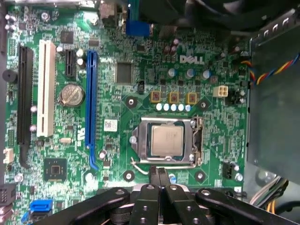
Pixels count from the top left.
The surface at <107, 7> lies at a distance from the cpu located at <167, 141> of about 135 mm.
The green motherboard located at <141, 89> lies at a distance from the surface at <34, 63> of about 107 mm.
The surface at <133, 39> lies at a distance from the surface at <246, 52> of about 122 mm.
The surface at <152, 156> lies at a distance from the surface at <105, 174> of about 51 mm.
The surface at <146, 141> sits 189 mm from the camera.
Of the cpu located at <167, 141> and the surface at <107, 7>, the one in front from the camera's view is the surface at <107, 7>.
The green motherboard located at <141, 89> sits 184 mm from the camera.
